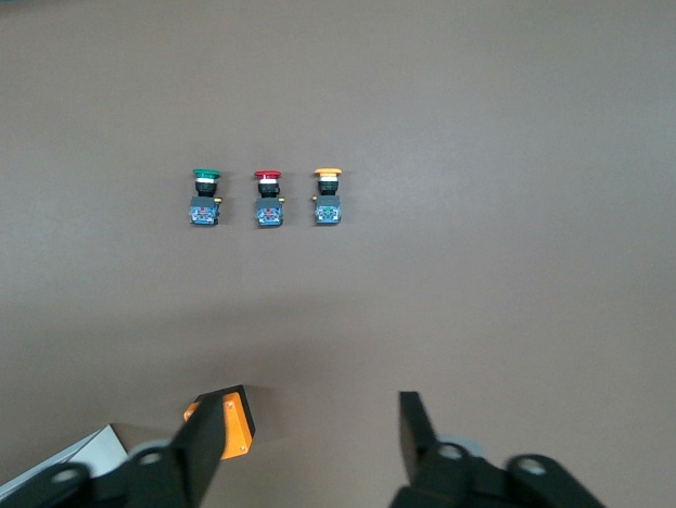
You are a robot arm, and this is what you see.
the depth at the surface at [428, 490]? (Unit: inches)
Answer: 3.6 inches
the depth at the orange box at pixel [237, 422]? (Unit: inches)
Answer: 22.6 inches
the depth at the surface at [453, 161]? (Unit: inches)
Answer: 24.5 inches
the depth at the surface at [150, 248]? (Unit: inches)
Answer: 24.5 inches
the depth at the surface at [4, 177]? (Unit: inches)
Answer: 24.1 inches
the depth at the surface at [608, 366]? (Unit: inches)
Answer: 25.4 inches
